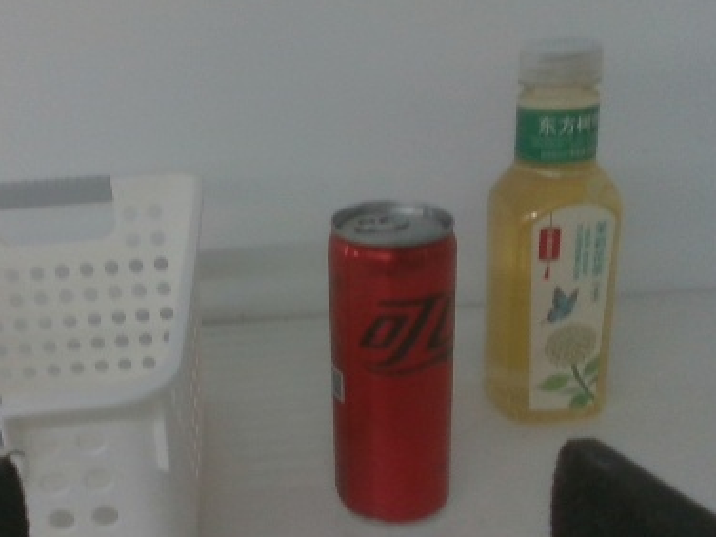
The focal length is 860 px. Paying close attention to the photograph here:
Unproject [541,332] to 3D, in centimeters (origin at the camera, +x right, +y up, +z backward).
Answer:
(10.0, -3.5, -48.8)

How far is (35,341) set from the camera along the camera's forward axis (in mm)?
513

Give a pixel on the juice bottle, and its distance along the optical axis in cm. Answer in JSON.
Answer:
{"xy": [553, 261], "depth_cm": 47.3}

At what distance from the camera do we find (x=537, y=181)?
468 mm

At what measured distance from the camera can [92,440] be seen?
27.2 centimetres

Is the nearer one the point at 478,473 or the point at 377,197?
the point at 478,473

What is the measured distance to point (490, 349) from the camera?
0.525 m

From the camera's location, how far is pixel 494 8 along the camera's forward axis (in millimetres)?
578

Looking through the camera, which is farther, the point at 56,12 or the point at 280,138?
the point at 280,138

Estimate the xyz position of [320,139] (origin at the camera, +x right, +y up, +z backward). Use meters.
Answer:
(-0.026, 0.089, -0.599)

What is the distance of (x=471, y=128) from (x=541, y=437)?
0.221m

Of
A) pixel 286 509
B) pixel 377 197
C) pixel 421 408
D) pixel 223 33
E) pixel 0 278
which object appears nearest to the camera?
pixel 421 408

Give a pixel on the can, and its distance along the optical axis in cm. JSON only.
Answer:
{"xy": [395, 364], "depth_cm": 38.3}

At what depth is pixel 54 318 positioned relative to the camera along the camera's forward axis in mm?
510

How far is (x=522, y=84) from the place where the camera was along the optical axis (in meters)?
0.464

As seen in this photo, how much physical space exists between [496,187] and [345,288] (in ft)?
0.490

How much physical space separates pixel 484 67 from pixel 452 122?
0.135ft

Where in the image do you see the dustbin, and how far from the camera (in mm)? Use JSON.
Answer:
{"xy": [75, 330], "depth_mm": 515}

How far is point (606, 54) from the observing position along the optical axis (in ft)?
1.965

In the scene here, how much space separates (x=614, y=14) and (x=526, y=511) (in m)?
0.332
